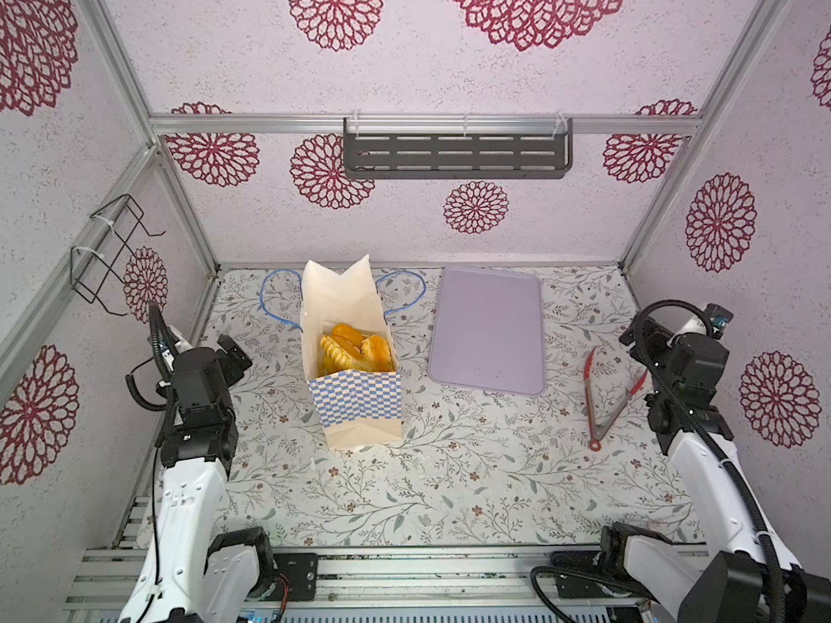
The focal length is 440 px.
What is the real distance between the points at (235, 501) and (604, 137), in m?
1.101
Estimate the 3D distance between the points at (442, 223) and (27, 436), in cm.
95.5
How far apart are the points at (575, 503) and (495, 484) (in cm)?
15.1
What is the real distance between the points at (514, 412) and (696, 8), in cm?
84.5
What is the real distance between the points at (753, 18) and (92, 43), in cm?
120.5
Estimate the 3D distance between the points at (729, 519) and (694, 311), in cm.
31.6
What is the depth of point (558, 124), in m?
0.935
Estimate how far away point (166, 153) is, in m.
0.993
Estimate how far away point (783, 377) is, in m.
0.787
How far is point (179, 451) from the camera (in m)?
0.553
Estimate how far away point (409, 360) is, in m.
1.039
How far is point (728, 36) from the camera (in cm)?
83.6
